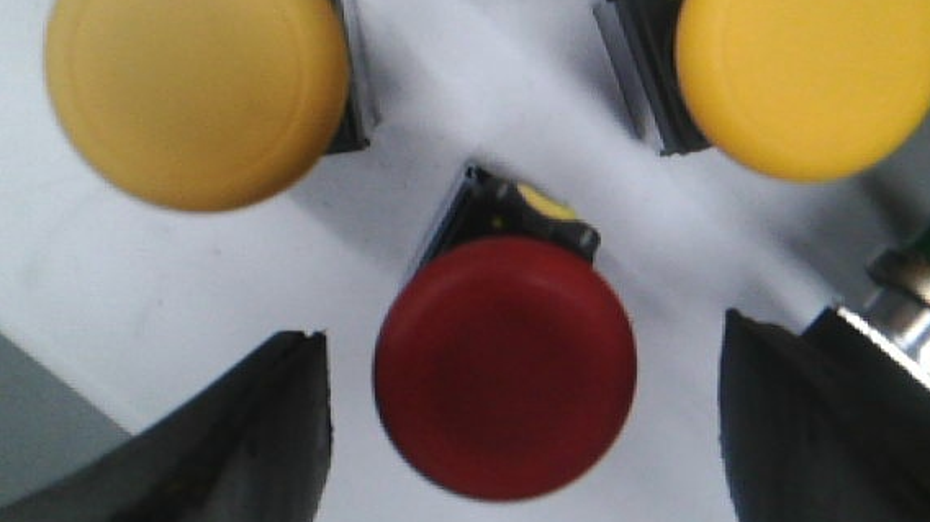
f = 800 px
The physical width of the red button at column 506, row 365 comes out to 3.8cm.
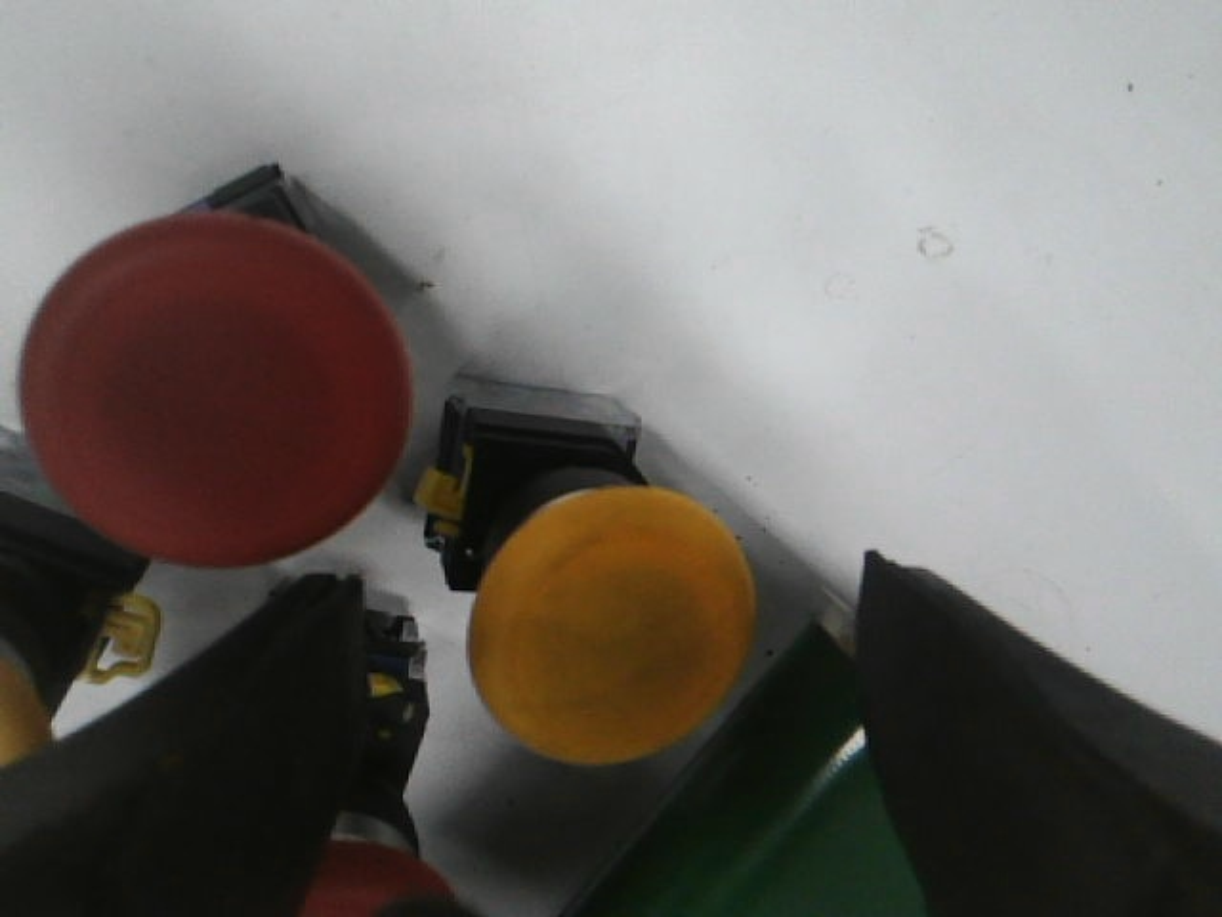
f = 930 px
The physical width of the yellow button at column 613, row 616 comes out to 3.8cm.
